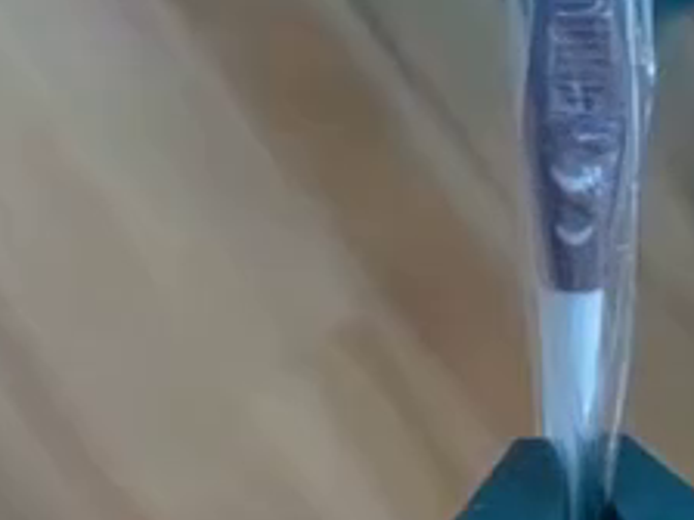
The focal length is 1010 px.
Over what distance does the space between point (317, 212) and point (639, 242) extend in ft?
0.294

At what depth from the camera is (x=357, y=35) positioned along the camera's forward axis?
0.285 m

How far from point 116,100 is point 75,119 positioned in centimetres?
1.1

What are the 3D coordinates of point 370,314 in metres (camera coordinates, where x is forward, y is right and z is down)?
(0.260, 0.007, 0.014)

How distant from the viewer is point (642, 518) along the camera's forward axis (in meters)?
0.079

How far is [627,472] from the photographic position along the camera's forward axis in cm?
9.0

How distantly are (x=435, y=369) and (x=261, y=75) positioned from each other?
9.2cm

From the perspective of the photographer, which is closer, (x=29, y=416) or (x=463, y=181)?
(x=29, y=416)

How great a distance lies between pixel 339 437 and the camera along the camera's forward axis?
9.83 inches

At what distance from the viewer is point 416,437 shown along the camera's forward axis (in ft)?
0.826

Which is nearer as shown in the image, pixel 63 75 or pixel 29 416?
pixel 29 416

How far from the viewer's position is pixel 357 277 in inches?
10.36

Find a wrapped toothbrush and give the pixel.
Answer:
[568, 112]

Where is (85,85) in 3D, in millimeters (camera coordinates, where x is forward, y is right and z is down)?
(272, -66, -45)

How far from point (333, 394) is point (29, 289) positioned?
0.252ft

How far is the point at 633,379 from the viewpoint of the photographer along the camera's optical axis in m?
0.262

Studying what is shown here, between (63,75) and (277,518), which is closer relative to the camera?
(277,518)

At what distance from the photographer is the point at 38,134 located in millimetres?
266
